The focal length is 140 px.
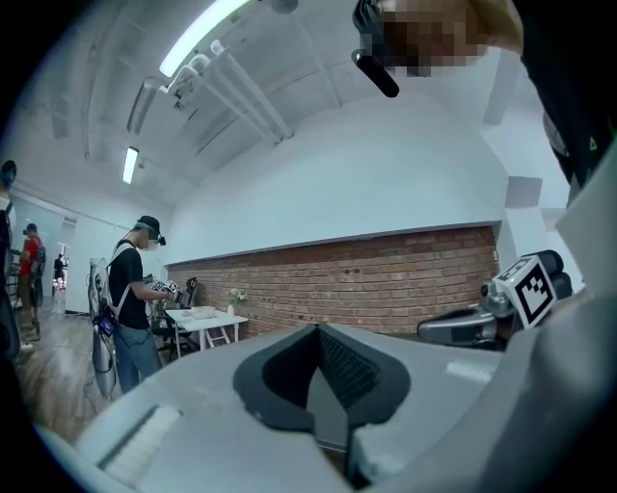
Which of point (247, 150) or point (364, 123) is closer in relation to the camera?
point (364, 123)

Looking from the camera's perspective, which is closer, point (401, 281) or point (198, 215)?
point (401, 281)

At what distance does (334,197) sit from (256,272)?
3.283 feet

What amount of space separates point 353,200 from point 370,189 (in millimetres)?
143

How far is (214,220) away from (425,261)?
233.4 centimetres

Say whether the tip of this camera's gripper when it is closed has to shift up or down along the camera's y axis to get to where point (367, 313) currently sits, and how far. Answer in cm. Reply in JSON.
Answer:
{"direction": "down", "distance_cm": 37.1}

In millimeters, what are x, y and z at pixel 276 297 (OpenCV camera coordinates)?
(-304, 419, 1231)

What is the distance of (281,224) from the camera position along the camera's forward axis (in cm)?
119.3

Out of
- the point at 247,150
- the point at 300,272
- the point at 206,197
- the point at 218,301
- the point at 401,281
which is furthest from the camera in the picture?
the point at 206,197

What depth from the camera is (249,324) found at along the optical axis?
130.9 centimetres

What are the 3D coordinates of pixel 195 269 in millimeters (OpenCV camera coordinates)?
(-1964, 328, 2084)

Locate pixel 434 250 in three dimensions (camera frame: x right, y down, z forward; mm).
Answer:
(795, 6, 769)

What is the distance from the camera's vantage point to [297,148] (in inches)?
51.98

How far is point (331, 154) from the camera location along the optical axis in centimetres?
110.9

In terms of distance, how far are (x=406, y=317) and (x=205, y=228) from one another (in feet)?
8.24

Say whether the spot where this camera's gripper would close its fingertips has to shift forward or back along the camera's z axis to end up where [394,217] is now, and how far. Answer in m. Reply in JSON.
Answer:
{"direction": "forward", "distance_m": 0.693}

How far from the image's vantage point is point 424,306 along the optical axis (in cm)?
73.4

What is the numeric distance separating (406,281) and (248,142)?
257.8cm

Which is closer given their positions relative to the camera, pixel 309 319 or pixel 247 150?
pixel 309 319

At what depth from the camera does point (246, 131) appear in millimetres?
1609

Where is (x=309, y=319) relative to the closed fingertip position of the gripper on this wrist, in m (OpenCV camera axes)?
(-0.013, 0.481, 0.943)

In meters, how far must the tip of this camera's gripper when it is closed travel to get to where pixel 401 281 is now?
0.94

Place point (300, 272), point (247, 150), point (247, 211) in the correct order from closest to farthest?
point (300, 272), point (247, 211), point (247, 150)

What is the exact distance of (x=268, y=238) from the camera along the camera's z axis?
4.034 ft

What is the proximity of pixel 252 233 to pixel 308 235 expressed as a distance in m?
0.63

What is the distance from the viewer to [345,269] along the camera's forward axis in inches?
40.08

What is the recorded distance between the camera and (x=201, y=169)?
218.5cm
